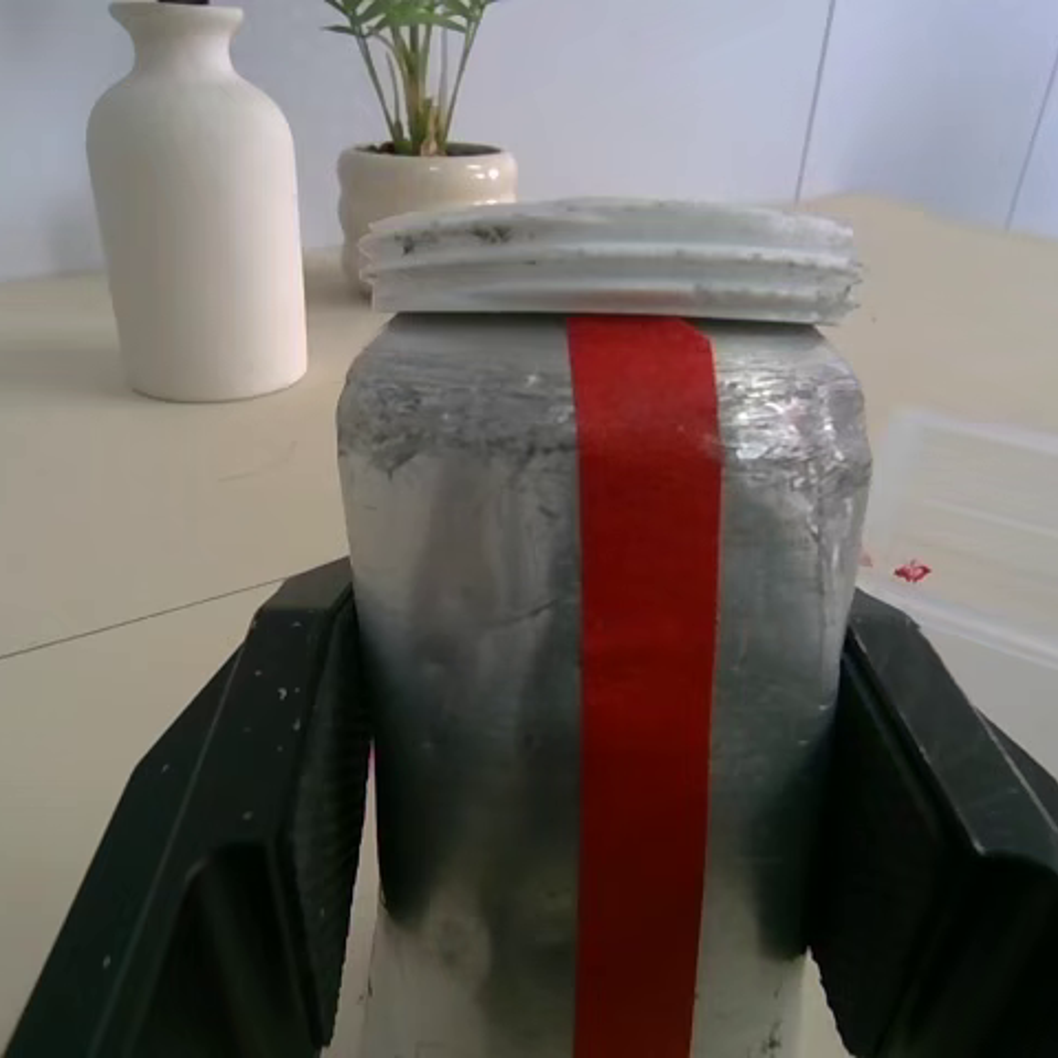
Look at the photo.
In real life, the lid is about 3.9 cm long.
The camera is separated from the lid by 6.3 cm.
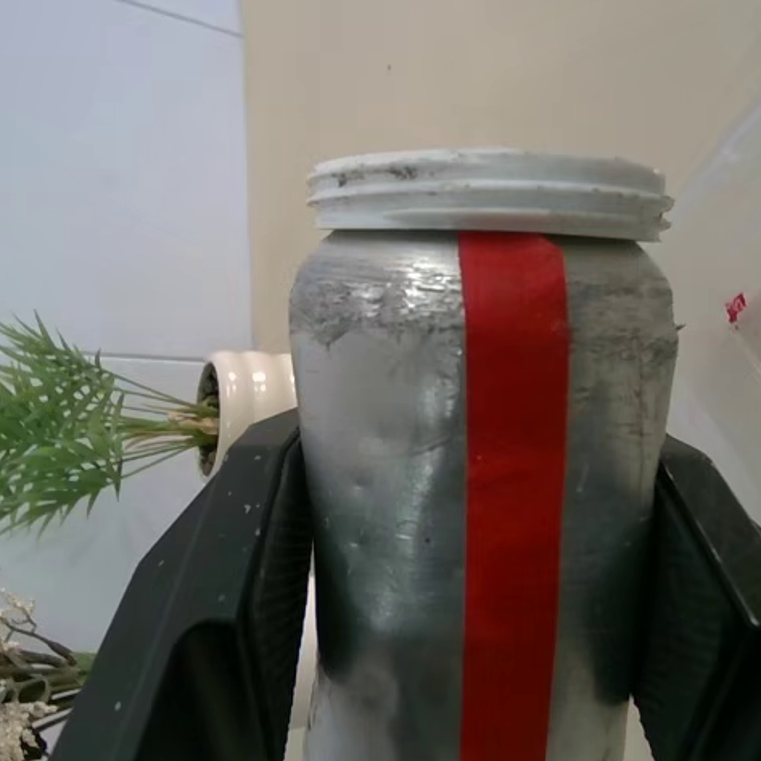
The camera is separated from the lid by 6.2 cm.
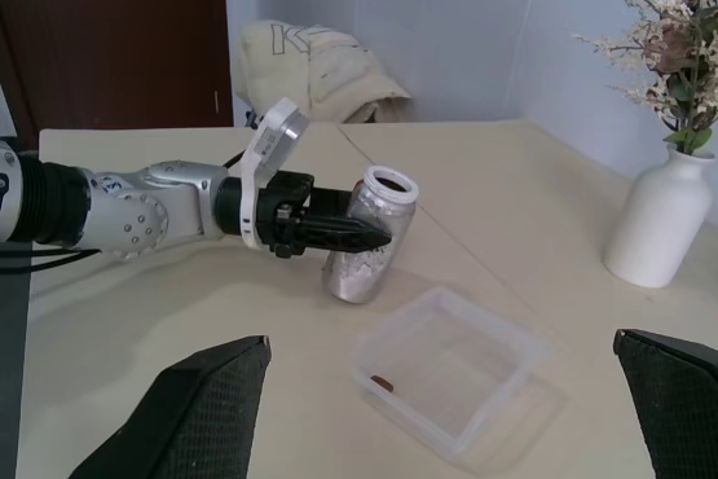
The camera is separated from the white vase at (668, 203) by 51.5 cm.
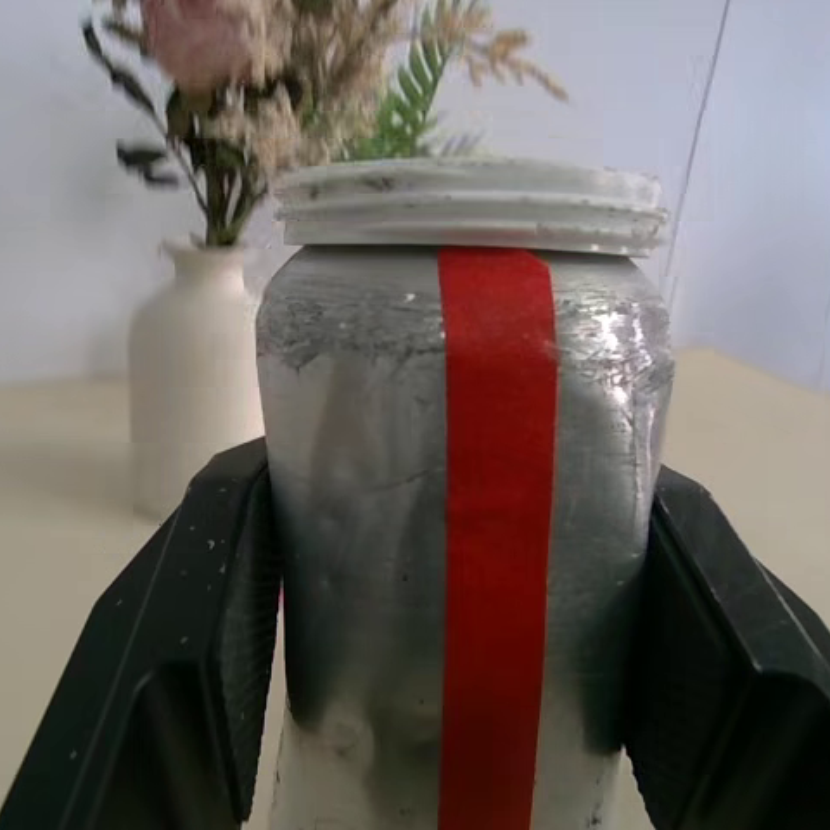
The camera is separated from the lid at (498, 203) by 6.4 cm.
